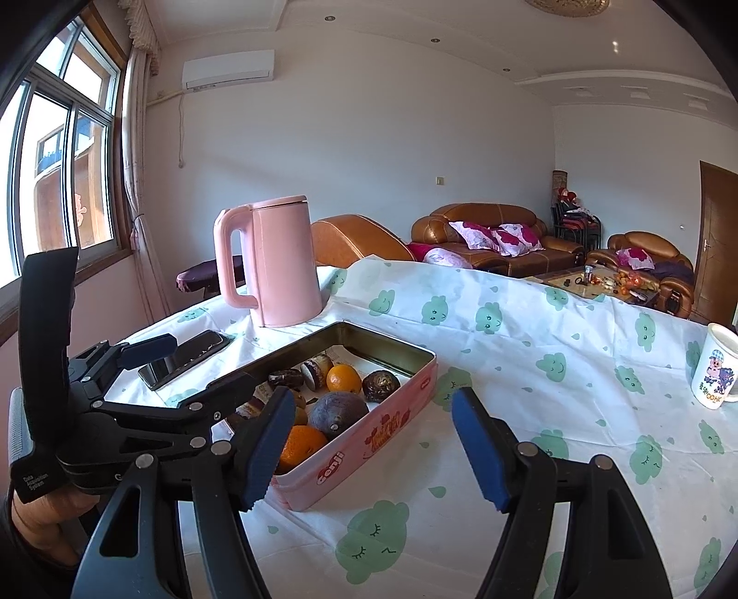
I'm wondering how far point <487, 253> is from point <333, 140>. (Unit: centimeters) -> Best guess: 169.6 centimeters.
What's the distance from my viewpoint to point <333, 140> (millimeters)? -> It's roughly 2173 millimeters from the lens.
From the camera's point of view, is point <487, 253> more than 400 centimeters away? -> no
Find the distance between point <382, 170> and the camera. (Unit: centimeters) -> It's roughly 247.0 centimeters from the lens.
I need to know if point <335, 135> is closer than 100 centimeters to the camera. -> no
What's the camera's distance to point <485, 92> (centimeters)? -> Approximately 254.7 centimeters.
